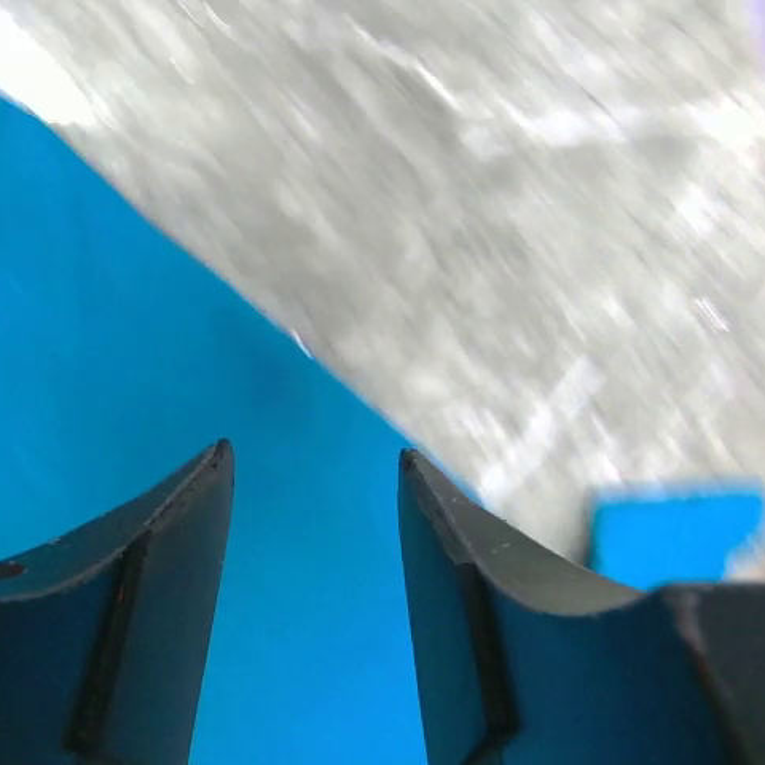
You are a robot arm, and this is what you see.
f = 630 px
Whether the blue cloth at (39, 357) is to the gripper's right. Answer yes or no.
no
Quick check: fingertips to the blue cloth at (39, 357), along the approach axis, how far?
2.8 inches
